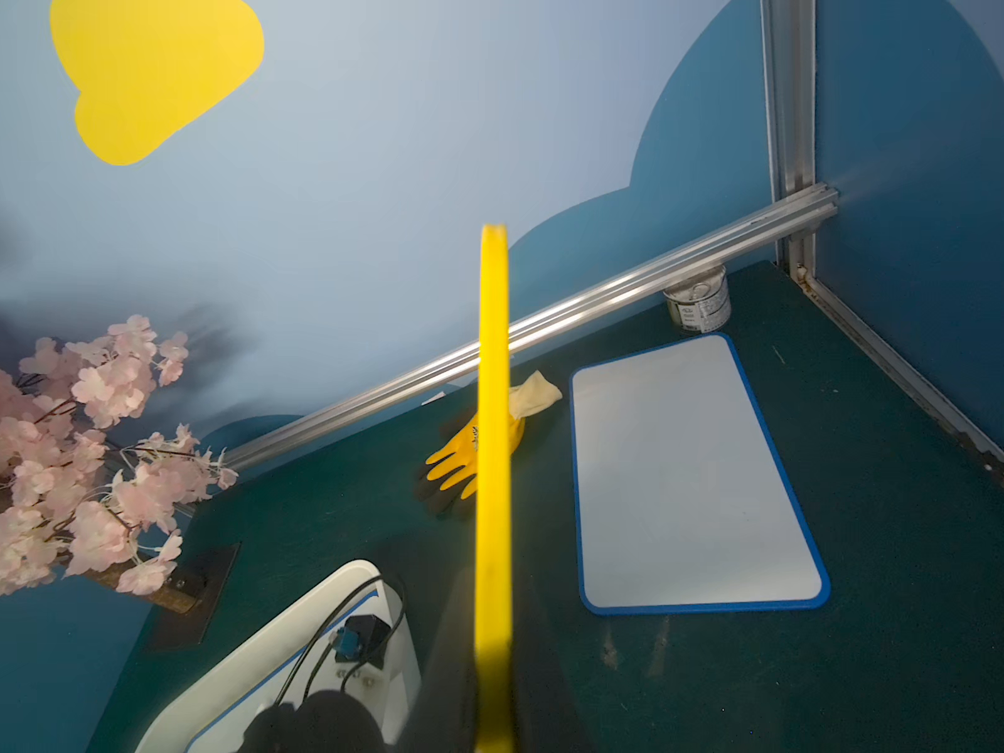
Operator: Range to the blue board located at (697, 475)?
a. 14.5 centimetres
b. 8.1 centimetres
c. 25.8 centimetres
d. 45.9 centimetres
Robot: d
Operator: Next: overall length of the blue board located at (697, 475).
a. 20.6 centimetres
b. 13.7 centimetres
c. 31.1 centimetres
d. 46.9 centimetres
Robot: c
